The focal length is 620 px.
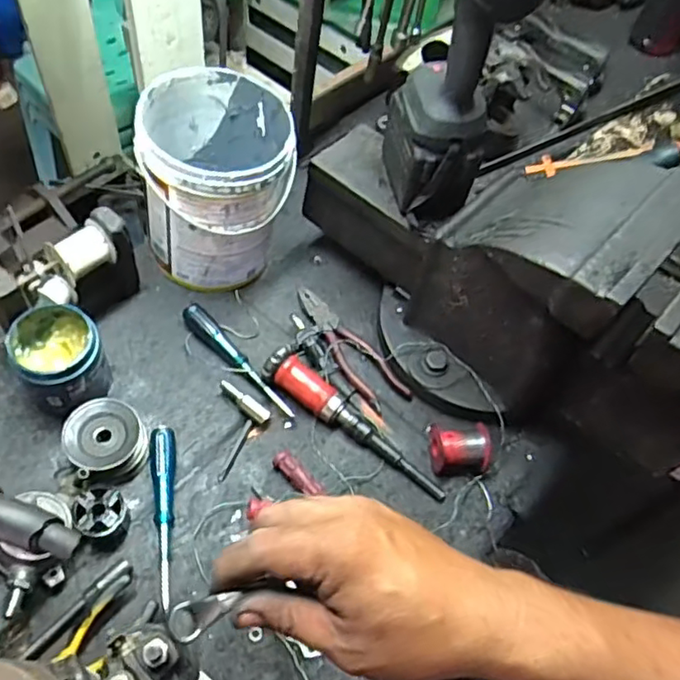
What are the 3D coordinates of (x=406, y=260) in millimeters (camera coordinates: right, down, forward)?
(77, -92, 735)

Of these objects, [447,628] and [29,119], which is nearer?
[447,628]

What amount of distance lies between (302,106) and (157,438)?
484mm

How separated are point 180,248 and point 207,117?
6.65 inches

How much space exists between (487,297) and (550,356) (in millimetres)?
86

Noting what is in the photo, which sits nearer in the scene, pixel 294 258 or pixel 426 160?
pixel 426 160

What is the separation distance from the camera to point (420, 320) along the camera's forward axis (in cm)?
74.7

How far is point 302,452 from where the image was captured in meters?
0.699

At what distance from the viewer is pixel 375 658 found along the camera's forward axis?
0.294 meters

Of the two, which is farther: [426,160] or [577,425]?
[577,425]

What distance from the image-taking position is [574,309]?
1.771ft

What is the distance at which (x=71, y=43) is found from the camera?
1018mm

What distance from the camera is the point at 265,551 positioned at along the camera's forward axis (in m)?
0.304

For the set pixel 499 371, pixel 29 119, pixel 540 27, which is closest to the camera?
pixel 499 371

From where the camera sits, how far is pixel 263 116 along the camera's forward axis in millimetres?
736

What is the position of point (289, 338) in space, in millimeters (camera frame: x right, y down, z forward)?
(-64, -2, 771)

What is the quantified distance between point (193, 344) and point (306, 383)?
0.510 feet

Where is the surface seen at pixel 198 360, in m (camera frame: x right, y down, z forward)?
(-0.172, 0.025, 0.738)

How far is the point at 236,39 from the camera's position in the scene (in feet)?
3.778

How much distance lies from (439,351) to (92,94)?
0.812 metres

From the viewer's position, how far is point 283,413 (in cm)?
71.7

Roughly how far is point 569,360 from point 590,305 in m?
0.121

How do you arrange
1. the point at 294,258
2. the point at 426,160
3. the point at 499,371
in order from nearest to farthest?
the point at 426,160, the point at 499,371, the point at 294,258
